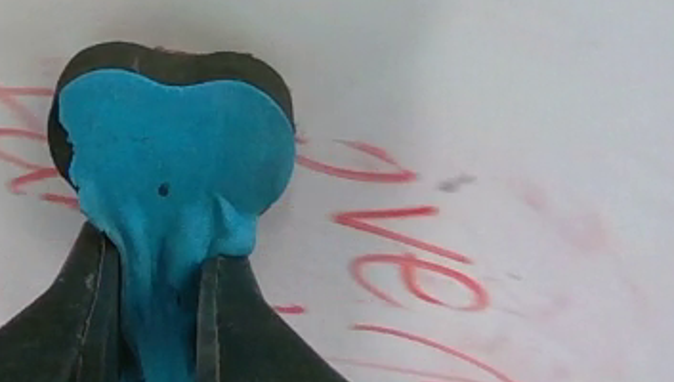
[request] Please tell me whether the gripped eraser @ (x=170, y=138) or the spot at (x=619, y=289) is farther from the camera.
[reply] I'd go with the spot at (x=619, y=289).
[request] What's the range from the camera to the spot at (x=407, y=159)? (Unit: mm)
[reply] I'd say 143mm.
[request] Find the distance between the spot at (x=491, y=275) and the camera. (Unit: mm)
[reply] I'd estimate 161mm.
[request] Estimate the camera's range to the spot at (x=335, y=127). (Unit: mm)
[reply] Roughly 139mm.
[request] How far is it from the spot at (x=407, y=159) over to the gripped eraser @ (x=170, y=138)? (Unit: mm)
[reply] Somewhere around 43mm.
